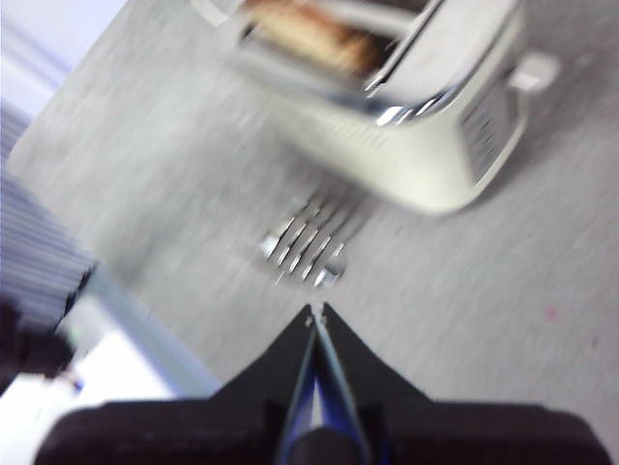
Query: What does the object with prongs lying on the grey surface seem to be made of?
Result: It seems to be made of shiny metal.
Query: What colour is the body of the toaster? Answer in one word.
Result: Cream
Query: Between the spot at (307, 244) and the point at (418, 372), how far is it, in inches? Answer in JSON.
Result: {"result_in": 7.1}
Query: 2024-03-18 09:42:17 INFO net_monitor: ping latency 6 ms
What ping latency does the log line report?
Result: The log line reports a ping latency of 6 ms.
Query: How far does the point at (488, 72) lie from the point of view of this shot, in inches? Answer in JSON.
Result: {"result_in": 11.9}
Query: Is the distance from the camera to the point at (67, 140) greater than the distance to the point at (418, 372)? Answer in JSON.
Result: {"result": true}
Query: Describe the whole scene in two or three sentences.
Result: A toaster with a piece of bread in its slot stands on a grey surface, and a fork-like utensil lies in front of it. Dark gripper fingers reach in from the bottom edge of the picture. The view is tilted and somewhat blurry, with blurred objects along the left side.
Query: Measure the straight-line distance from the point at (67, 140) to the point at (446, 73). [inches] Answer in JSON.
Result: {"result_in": 28.2}
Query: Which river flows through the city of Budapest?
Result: The Danube
